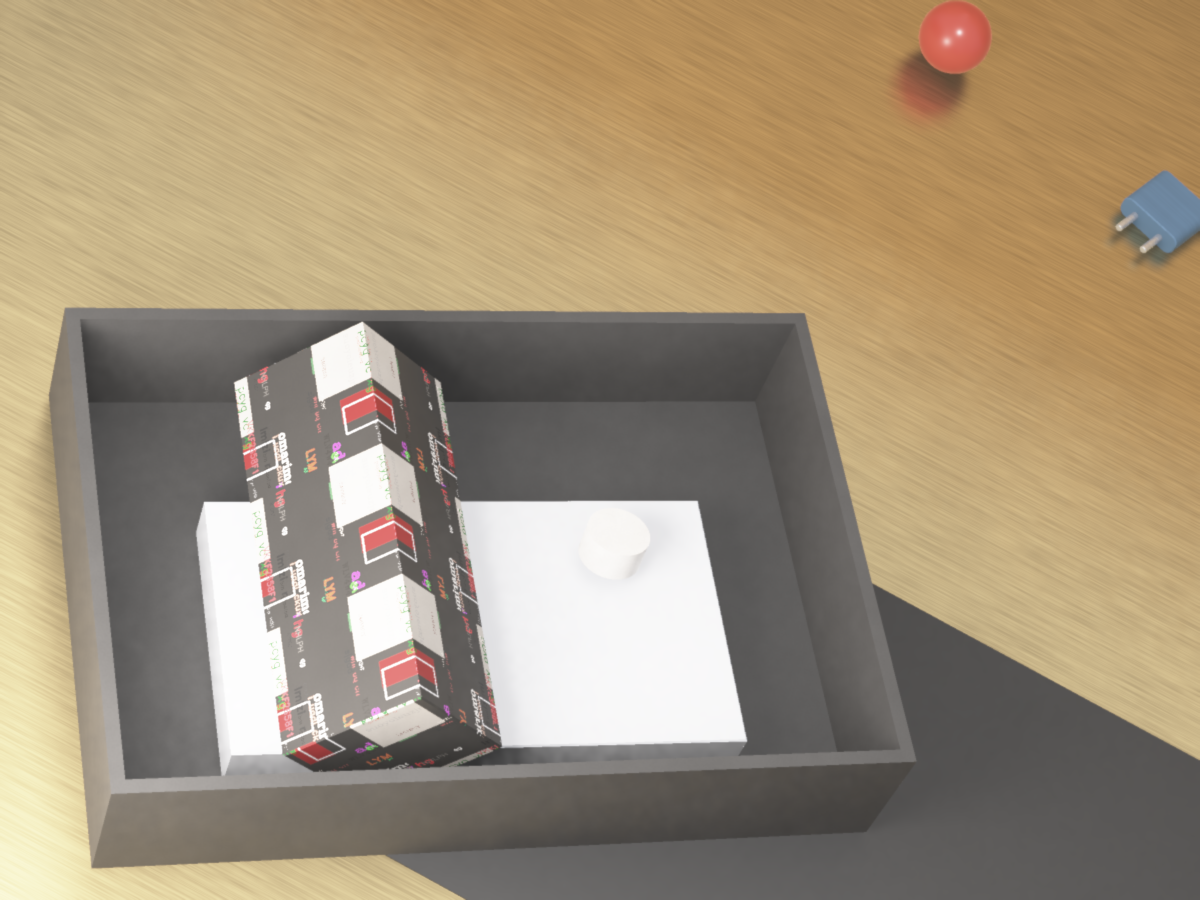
### Tell me the distance between the ball seen at (955, 36) and the box seen at (364, 561). Use m.
0.57 m

### Roughly how far is the spot at pixel (132, 515) from the plug seen at (1162, 212) in the actual scene? Use m.
0.64 m

### Guess how far the ball seen at (955, 36) is from the lens. Use m.
1.77 m

### what depth is the box seen at (364, 561) at
Use m.
1.41 m

### From where the camera is, is the spot at pixel (678, 579) the more distant one compared to the plug seen at (1162, 212)? True or false?
false

